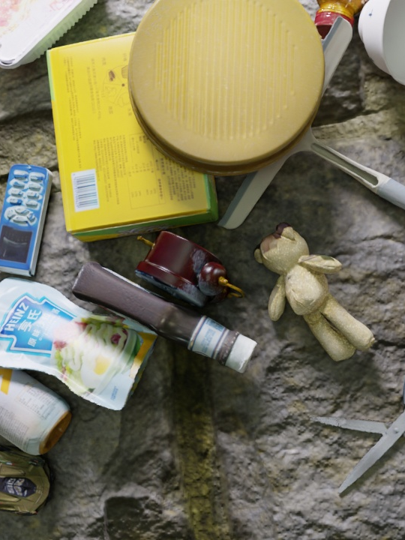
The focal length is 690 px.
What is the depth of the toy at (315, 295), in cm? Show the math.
Edge pixels: (254, 252), (374, 339)
Real span ≈ 15.4 cm
Span in the image = √((374 - 254)² + (339 - 252)²) = 148 px
Distance from the camera = focal length × real span / span in the image = 690 × 15.4 / 148 = 71.8 cm
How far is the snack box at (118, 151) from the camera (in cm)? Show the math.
Edge pixels: (117, 35), (149, 232)
Real span ≈ 21.8 cm
Span in the image = √((149 - 117)² + (232 - 35)²) = 200 px
Distance from the camera = focal length × real span / span in the image = 690 × 21.8 / 200 = 75.2 cm
